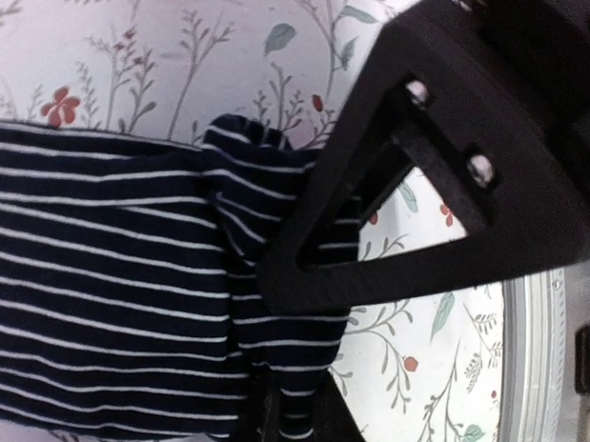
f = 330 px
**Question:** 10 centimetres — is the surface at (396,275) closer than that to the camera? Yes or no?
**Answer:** Yes

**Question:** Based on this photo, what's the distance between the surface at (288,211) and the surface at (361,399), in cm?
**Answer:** ~8.5 centimetres

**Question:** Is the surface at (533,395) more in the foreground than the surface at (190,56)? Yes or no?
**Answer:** No

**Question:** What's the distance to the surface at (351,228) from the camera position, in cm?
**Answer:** ~9.6 centimetres

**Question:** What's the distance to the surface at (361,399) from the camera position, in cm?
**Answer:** ~12.0 centimetres

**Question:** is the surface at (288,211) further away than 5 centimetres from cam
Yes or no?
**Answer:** Yes

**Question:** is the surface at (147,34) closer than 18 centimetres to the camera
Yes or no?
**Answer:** Yes

